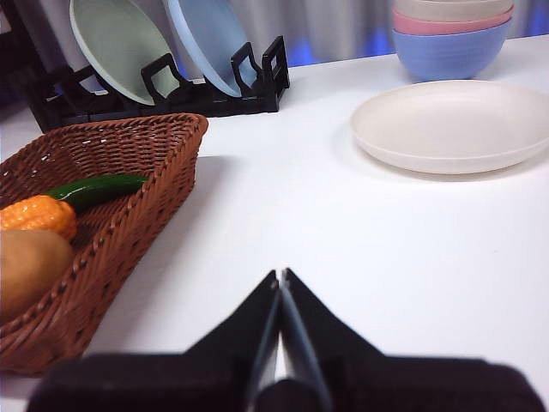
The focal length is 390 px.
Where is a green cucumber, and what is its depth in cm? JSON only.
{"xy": [94, 189], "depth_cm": 37.3}
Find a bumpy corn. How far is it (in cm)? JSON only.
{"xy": [39, 215], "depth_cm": 30.1}
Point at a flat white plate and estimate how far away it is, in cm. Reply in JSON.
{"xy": [454, 125], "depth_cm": 43.4}
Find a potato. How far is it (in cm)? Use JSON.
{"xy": [27, 267], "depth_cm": 24.1}
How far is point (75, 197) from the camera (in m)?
0.364
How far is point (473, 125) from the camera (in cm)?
42.6
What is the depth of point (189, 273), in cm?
30.6
